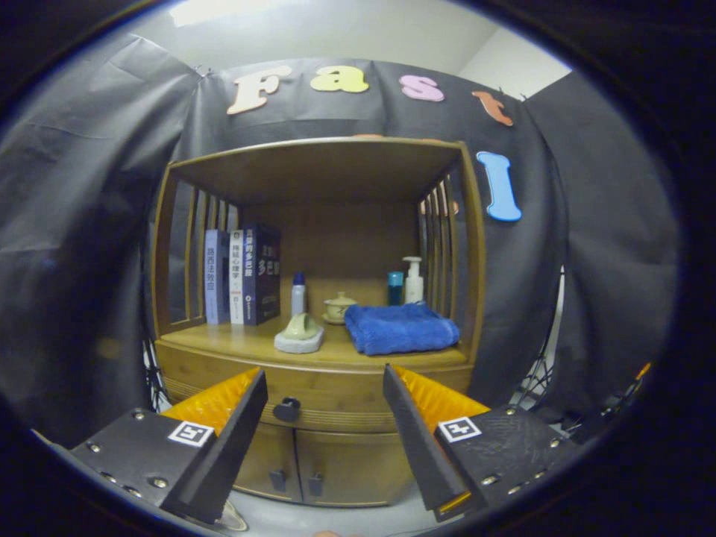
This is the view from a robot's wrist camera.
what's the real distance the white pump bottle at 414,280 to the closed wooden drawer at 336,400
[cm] 37.0 cm
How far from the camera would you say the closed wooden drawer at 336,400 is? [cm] 30.1 cm
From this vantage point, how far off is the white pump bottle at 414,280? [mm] 579 mm
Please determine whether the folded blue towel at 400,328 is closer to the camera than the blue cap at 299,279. yes
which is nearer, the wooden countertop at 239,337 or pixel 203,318 the wooden countertop at 239,337
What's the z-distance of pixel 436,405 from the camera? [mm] 93 mm
